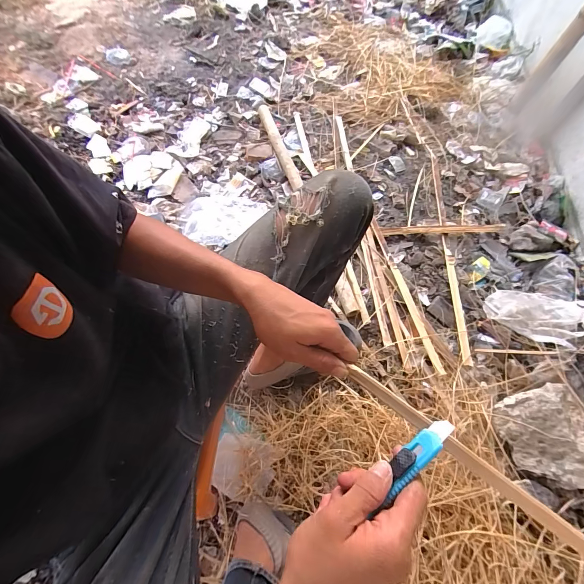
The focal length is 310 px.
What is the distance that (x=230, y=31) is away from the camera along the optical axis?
139.6cm

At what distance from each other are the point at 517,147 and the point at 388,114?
0.53 m

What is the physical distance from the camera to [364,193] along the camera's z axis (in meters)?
0.48

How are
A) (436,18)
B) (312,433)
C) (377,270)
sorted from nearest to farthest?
(312,433) → (377,270) → (436,18)

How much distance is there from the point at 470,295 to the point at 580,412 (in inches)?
14.71

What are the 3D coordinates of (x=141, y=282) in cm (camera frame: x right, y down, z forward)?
(-23.6, -1.5, 48.6)

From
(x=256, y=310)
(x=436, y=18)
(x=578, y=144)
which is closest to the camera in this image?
(x=256, y=310)

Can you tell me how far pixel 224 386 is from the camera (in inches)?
19.29

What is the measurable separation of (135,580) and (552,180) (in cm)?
155.4

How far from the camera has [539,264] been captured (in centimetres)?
99.1

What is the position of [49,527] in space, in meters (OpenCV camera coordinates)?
(-0.217, 0.211, 0.278)

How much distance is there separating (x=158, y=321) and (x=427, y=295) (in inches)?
30.26

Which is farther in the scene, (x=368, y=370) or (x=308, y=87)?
(x=308, y=87)

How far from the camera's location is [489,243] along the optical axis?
104.0 cm

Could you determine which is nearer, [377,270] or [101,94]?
[377,270]

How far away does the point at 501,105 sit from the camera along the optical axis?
4.421ft

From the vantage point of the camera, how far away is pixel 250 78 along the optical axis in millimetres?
1283

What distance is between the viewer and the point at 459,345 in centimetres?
85.4

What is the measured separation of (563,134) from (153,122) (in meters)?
1.52

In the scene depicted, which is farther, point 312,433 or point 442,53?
point 442,53

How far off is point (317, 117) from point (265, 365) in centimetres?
99.4

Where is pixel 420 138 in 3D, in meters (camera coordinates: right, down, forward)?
(0.497, -0.593, 1.201)

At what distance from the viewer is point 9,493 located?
23.5cm
